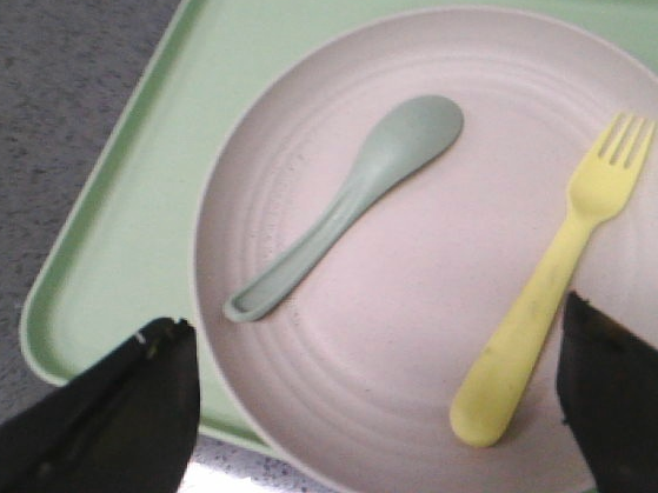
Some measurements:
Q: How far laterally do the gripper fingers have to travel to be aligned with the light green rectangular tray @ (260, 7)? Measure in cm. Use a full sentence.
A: The arm's lateral step to align the jaws with the light green rectangular tray @ (260, 7) is 6.7 centimeters to the left.
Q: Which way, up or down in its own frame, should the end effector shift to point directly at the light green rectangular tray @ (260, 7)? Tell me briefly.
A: Shift up.
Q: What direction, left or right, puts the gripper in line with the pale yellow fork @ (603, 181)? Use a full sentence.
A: From the hand's current position, the pale yellow fork @ (603, 181) is to the right.
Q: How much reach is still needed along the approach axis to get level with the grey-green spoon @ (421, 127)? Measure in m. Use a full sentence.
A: To be level with the grey-green spoon @ (421, 127), the gripper must still advance 0.178 meters.
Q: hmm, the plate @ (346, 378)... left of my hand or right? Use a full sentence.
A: Aligning the TCP with the plate @ (346, 378) requires a shift to the left.
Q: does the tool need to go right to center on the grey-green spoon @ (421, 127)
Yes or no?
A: Yes
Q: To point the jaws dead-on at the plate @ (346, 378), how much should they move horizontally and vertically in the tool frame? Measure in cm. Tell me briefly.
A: Go 1.1 centimeters to the left and 9.0 centimeters down.
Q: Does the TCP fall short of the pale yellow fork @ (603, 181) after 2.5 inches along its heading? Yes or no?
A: Yes
